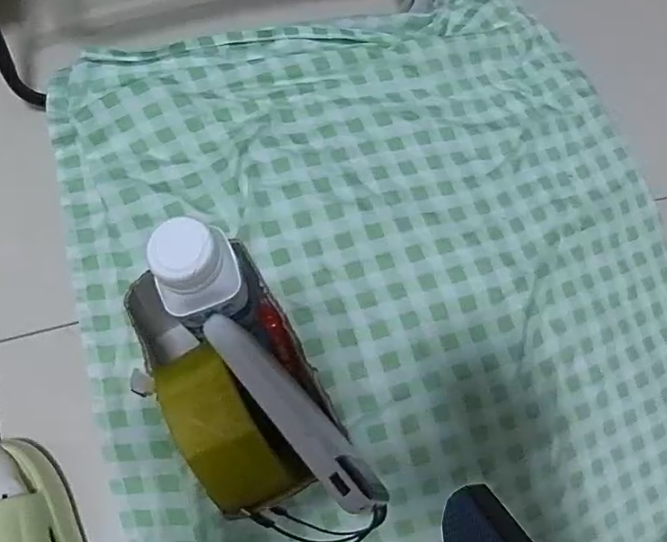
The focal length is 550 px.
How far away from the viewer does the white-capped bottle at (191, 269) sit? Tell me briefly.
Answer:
The white-capped bottle at (191, 269) sits about 284 millimeters away.
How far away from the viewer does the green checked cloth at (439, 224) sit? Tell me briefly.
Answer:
The green checked cloth at (439, 224) sits about 504 millimeters away.
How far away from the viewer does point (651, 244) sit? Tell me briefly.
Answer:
Point (651, 244) sits about 538 millimeters away.
